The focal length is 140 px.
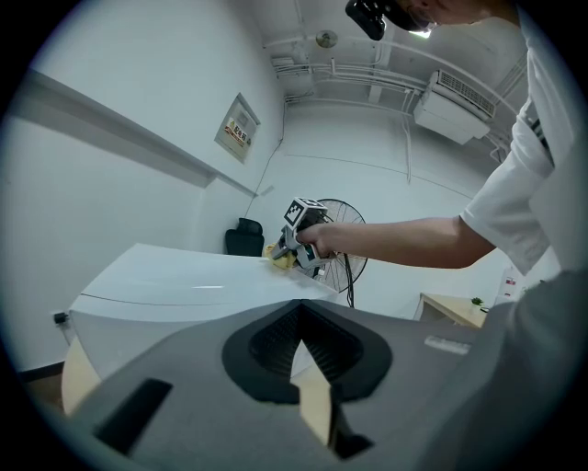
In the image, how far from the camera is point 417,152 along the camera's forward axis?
1398mm

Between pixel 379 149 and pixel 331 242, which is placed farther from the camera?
pixel 379 149

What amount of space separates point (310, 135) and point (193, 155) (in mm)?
1537

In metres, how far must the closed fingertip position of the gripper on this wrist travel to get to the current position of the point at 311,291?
0.21

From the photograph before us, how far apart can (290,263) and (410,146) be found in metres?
2.22

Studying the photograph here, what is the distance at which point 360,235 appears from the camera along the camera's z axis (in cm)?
25.6

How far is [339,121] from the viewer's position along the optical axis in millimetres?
1627

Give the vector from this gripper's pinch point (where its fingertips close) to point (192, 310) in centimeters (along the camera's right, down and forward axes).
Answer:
(-13.8, 4.2, 2.4)

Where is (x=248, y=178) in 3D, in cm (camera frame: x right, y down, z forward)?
(-54.9, -59.9, 144.2)

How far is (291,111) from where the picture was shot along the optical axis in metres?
1.76

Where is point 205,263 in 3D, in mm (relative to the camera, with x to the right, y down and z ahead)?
(-222, 74, 294)

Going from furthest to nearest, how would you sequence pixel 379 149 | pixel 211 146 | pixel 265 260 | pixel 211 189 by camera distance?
pixel 379 149 → pixel 211 189 → pixel 211 146 → pixel 265 260

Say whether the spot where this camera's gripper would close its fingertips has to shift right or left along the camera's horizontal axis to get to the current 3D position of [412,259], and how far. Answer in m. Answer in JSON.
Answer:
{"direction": "right", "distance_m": 0.196}

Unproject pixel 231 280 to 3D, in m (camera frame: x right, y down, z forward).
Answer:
(-0.134, 0.095, 0.255)

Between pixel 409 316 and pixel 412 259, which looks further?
pixel 409 316

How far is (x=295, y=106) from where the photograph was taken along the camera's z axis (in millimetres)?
1746

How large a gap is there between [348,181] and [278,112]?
4.513 feet

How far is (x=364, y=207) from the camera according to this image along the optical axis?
5.004 feet

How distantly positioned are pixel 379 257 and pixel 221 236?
1.42 meters

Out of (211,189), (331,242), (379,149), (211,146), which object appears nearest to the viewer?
(331,242)

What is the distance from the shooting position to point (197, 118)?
0.68 metres

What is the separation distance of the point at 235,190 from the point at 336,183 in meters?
1.16

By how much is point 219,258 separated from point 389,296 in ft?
5.68

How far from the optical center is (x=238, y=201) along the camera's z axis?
1.44m

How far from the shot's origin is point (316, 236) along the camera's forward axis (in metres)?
0.32

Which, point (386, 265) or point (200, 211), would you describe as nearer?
point (200, 211)

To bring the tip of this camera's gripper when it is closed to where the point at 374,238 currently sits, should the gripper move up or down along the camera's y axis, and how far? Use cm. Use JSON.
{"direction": "up", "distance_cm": 4.2}
